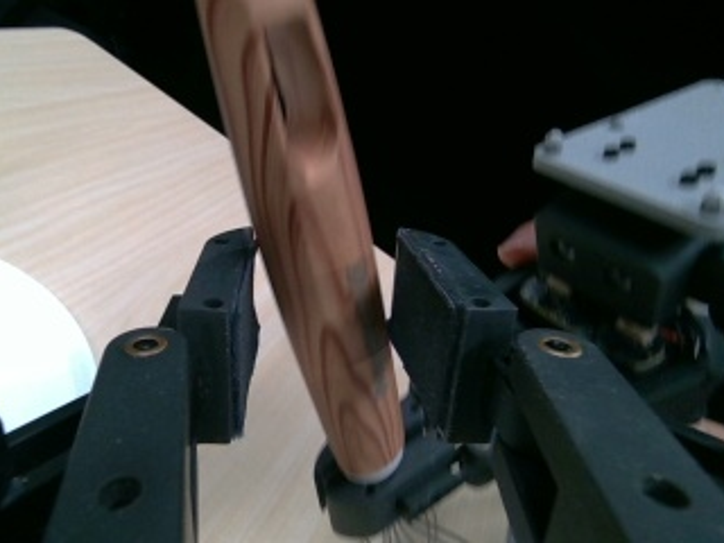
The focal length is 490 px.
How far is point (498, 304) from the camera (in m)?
0.080
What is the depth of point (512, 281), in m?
0.186
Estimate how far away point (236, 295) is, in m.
0.085
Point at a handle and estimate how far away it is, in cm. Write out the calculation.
Pixel: (313, 204)
Endpoints: (261, 246), (366, 220)
Size in the image = √((366 − 261)² + (246 − 220)²) = 108 px
Physical size ≈ 2.1 cm
Depth = focal length × physical size ÷ size in the image = 490 × 2.1 ÷ 108 = 9.5 cm
